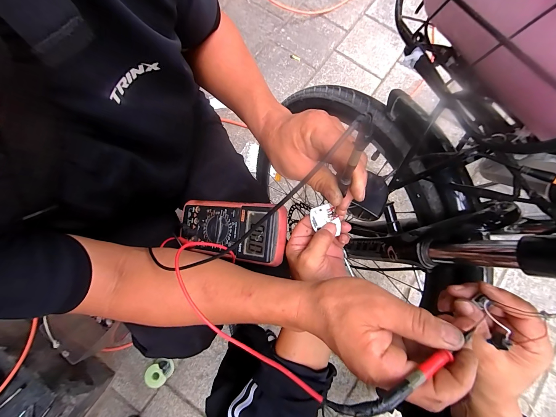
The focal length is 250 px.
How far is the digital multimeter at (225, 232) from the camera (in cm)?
37.8
